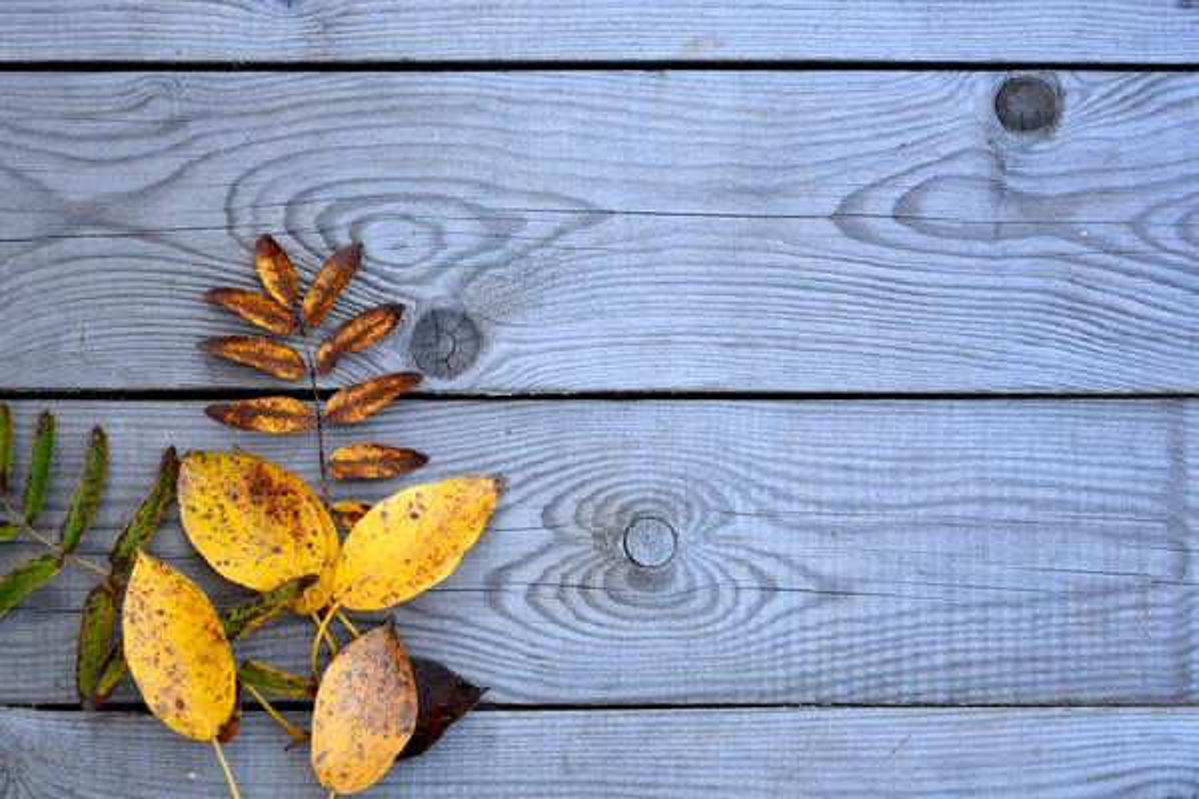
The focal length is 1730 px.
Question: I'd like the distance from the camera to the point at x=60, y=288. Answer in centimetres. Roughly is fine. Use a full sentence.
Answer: The depth at the point at x=60, y=288 is 59cm.

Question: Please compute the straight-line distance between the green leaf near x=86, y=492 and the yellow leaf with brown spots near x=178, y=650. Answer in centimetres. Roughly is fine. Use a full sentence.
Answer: The Euclidean distance from the green leaf near x=86, y=492 to the yellow leaf with brown spots near x=178, y=650 measures 7cm.

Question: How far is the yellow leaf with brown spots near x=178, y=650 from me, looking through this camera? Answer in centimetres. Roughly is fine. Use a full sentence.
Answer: From the look of it, the yellow leaf with brown spots near x=178, y=650 is 54cm from the camera.

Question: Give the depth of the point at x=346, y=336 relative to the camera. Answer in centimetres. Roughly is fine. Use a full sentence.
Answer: The image puts the point at x=346, y=336 at a depth of 58cm.

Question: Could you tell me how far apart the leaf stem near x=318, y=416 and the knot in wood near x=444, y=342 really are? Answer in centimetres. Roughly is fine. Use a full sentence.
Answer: distance from the leaf stem near x=318, y=416 to the knot in wood near x=444, y=342 is roughly 5cm

